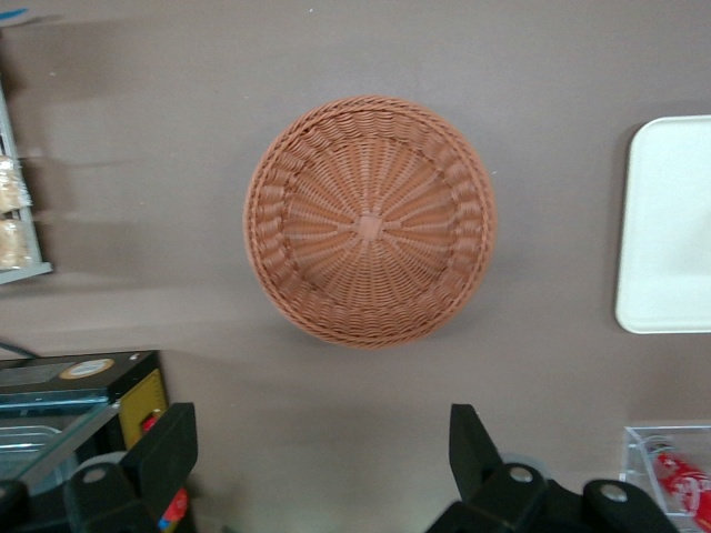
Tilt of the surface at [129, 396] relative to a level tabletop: 87 deg
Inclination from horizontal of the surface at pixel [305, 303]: 58 deg
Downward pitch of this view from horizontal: 78 deg
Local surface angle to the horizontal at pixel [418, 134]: 55 deg
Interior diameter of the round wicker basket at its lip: 274 mm
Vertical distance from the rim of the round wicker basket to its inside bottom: 46 mm
